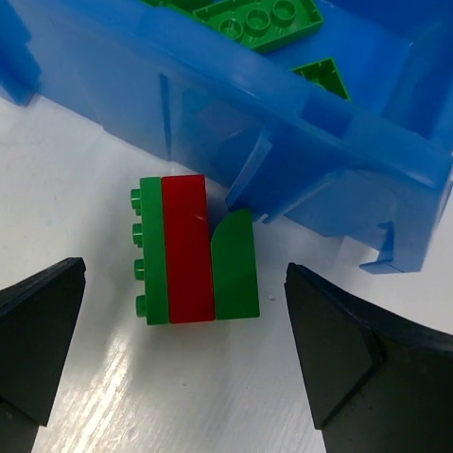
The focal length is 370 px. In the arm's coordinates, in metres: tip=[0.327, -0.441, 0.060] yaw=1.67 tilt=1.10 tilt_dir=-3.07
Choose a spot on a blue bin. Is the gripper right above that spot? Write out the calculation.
Blue bin: pixel (292, 123)
Going straight down, the gripper lands at: (182, 273)
Error right in the image ≈ 0.024 m
Error up in the image ≈ 0.027 m
Image right, in the arm's axes = (cos(yaw), sin(yaw)) = (cos(1.67), sin(1.67)) = (-0.099, 0.995)
Image up, in the arm's axes = (-sin(yaw), cos(yaw)) = (-0.995, -0.099)
Move = error right × image right + error up × image up = 0.024 × (-0.099, 0.995) + 0.027 × (-0.995, -0.099) = (-0.029, 0.021) m
New position = tip + move = (0.327, -0.441) + (-0.029, 0.021) = (0.298, -0.420) m
Length of the move = √((-0.029)² + 0.021²) = 0.036 m
Lined up (within 0.02 m)? 0.036 ≥ 0.02, so no
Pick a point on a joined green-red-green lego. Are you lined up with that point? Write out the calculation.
Joined green-red-green lego: pixel (195, 250)
Going straight down, the gripper lands at: (182, 273)
Error right in the image ≈ 0.005 m
Error up in the image ≈ 0.010 m
Image right, in the arm's axes = (cos(yaw), sin(yaw)) = (cos(1.67), sin(1.67)) = (-0.099, 0.995)
Image up, in the arm's axes = (-sin(yaw), cos(yaw)) = (-0.995, -0.099)
Move = error right × image right + error up × image up = 0.005 × (-0.099, 0.995) + 0.010 × (-0.995, -0.099) = (-0.010, 0.004) m
New position = tip + move = (0.327, -0.441) + (-0.010, 0.004) = (0.317, -0.437) m
Length of the move = √((-0.010)² + 0.004²) = 0.011 m
Lined up (within 0.02 m)? 0.011 < 0.02, so yes
